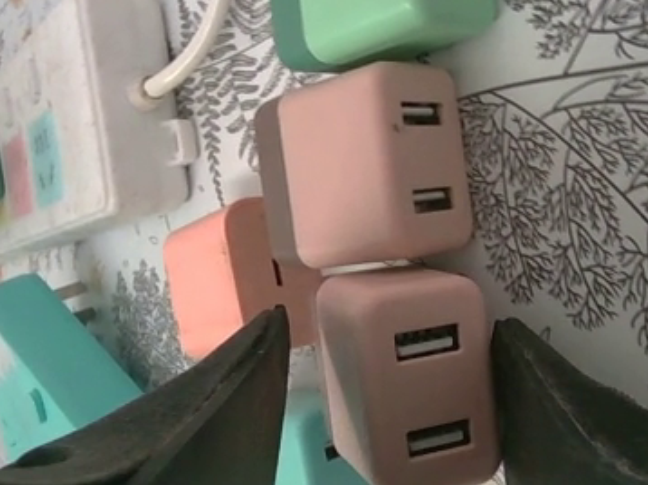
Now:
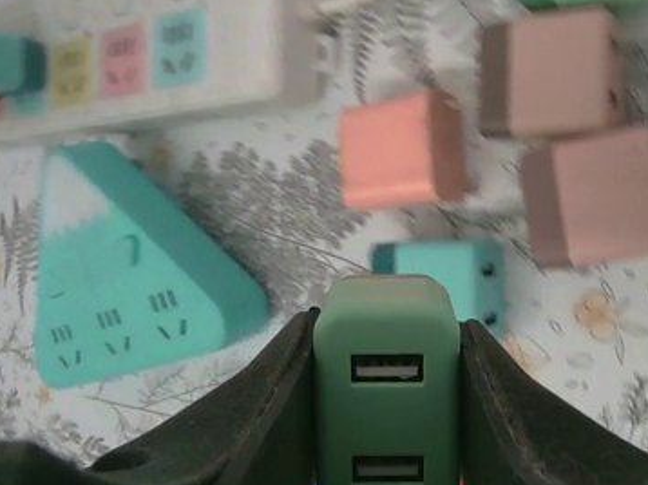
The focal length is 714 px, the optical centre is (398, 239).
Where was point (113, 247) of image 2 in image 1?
[28, 400]
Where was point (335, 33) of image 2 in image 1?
[188, 118]
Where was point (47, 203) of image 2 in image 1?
out of view
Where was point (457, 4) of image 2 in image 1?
[280, 68]
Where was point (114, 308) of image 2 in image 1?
hidden
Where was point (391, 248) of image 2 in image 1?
hidden
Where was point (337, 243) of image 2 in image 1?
hidden
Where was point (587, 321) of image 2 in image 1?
out of view
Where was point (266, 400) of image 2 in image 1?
on the gripper
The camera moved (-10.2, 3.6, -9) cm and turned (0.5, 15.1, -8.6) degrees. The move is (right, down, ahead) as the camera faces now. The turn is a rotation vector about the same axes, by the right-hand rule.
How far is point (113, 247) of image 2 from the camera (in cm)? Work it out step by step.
In image 1: (28, 400)
Lens distortion: small
With the camera's turn undone = (28, 400) rotated by (-0.5, -15.1, 8.6) degrees = (-284, 356)
Parallax in x = -284 - 113 = -397 px
Pixels from centre = -284 - 398 = -682 px
Depth = (focal length × move right - pixels from centre × move ahead) / parallax = (714 × (-10.2) - (-682) × (-9)) / (-397) = (-7282.8 - 6138) / (-397) = -13420.8 / (-397) = 33.8 cm
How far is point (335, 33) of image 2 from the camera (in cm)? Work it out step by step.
In image 1: (188, 118)
Lens distortion: small
With the camera's turn undone = (188, 118) rotated by (-0.5, -15.1, 8.6) degrees = (-14, 61)
Parallax in x = -14 - 335 = -349 px
Pixels from centre = -14 - 398 = -412 px
Depth = (focal length × move right - pixels from centre × move ahead) / parallax = (714 × (-10.2) - (-412) × (-9)) / (-349) = (-7282.8 - 3708) / (-349) = -10990.8 / (-349) = 31.5 cm
